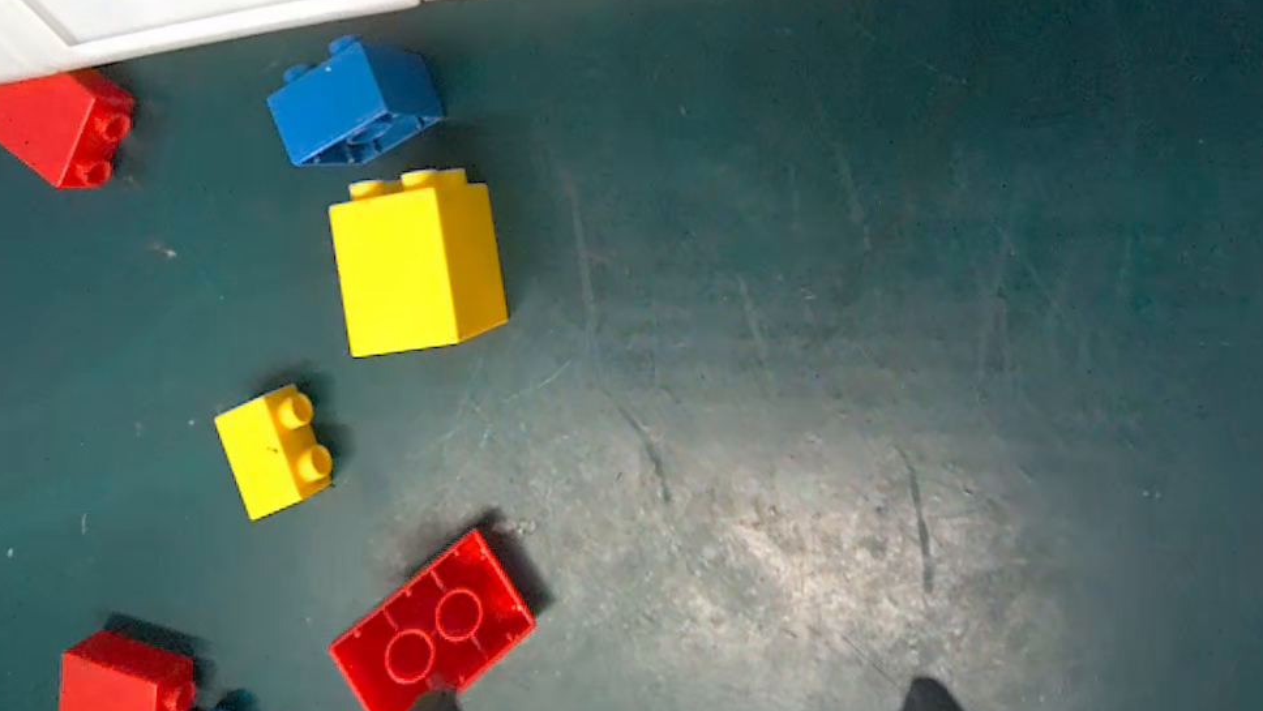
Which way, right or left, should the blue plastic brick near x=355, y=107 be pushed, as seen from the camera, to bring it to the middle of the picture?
right
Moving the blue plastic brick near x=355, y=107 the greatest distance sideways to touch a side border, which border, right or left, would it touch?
right
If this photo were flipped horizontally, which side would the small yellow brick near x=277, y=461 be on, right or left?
right
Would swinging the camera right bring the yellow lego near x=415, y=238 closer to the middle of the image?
no
